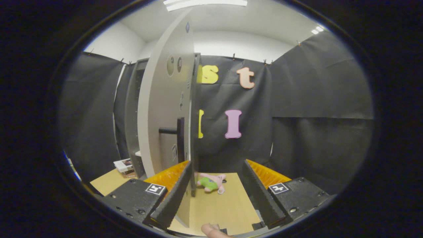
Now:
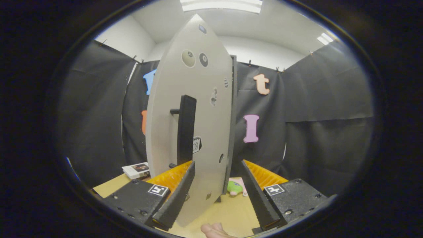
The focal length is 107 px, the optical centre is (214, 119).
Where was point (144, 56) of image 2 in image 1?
[134, 56]
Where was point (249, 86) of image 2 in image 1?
[232, 80]
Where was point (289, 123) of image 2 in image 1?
[276, 118]
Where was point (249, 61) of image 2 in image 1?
[233, 55]
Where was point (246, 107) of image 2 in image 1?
[228, 102]
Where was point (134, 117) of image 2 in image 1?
[124, 115]
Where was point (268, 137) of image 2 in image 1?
[253, 133]
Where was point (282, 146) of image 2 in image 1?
[268, 142]
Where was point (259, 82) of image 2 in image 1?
[242, 76]
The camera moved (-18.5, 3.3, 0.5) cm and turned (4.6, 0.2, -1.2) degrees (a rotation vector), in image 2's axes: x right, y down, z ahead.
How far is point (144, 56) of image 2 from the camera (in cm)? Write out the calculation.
In image 1: (134, 56)
Lens distortion: too large to triangulate
Depth by eye: about 99.5 cm
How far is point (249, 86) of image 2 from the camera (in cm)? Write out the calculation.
In image 1: (232, 80)
Lens distortion: too large to triangulate
Depth by eye: about 101.2 cm
